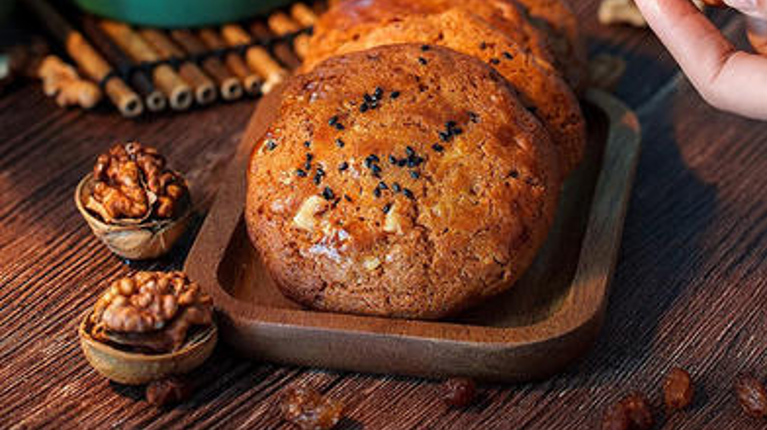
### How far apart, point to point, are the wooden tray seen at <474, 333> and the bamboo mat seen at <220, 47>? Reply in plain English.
Best guess: 211 millimeters.

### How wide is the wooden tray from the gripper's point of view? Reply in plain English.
121 millimeters, roughly.

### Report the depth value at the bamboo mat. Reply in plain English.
I'd estimate 814 millimeters.

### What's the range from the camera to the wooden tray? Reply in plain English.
645 millimeters, roughly.

